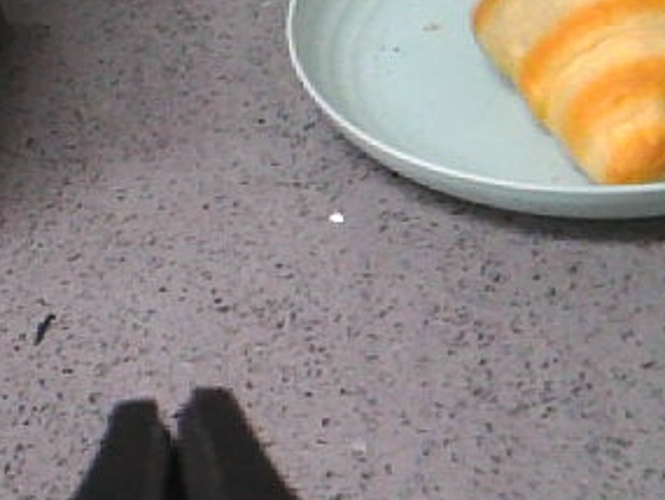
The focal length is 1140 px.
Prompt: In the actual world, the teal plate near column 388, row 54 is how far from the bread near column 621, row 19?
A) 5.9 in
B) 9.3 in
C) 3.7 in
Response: C

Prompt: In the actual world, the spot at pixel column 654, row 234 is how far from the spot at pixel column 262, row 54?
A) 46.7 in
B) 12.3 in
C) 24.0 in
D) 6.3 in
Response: D

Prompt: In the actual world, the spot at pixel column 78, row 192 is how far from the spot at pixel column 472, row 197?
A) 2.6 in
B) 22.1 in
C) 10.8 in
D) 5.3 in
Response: D

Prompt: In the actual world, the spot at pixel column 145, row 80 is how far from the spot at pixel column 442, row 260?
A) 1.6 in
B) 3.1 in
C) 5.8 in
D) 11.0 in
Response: C

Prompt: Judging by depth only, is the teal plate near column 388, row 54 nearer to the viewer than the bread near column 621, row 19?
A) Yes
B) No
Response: B

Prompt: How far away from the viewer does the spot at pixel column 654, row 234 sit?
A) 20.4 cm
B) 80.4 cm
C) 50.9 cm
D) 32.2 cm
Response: D

